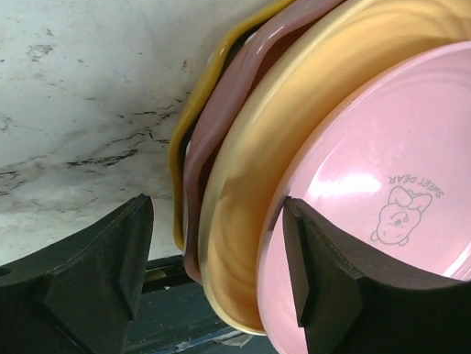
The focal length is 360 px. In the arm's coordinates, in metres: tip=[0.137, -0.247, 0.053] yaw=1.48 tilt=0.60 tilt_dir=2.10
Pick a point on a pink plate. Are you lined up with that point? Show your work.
Pink plate: at (411, 166)
Going straight down, the gripper lands at: (216, 204)
Error right in the picture ≈ 0.112 m
Error up in the picture ≈ -0.010 m (as if seen from straight overhead; perspective puts the point's pixel above the landing spot)
Picture right, in the arm's axes = (cos(yaw), sin(yaw)) = (cos(1.48), sin(1.48)) = (0.091, 0.996)
Picture up, in the arm's axes = (-sin(yaw), cos(yaw)) = (-0.996, 0.091)
Move = error right × picture right + error up × picture up = 0.112 × (0.091, 0.996) + (-0.010) × (-0.996, 0.091) = (0.020, 0.111) m
New position = tip + move = (0.137, -0.247) + (0.020, 0.111) = (0.157, -0.136) m
Length of the move = √(0.020² + 0.111²) = 0.113 m
Lined up (within 0.02 m)? 0.113 ≥ 0.02, so no
